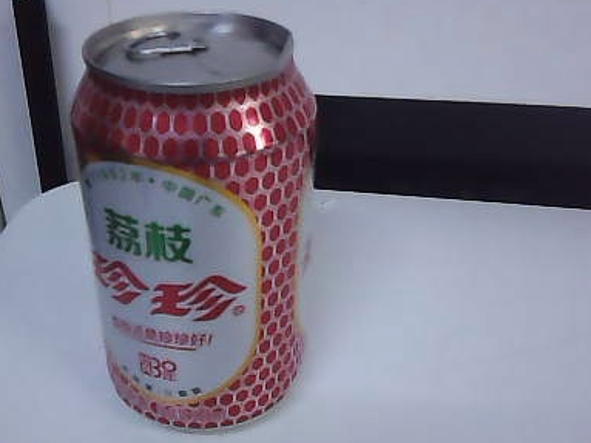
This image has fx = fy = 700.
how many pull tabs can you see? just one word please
one
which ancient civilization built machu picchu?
machu picchu was built by the inca.
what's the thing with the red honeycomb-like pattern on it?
it's a drink can with chinese writing on the label.
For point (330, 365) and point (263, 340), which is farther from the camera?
Looks like point (330, 365).
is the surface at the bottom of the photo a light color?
yes, the surface is white.
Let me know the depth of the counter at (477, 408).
It's about 250 mm away.
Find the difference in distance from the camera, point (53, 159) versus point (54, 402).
It's 121 mm farther away.
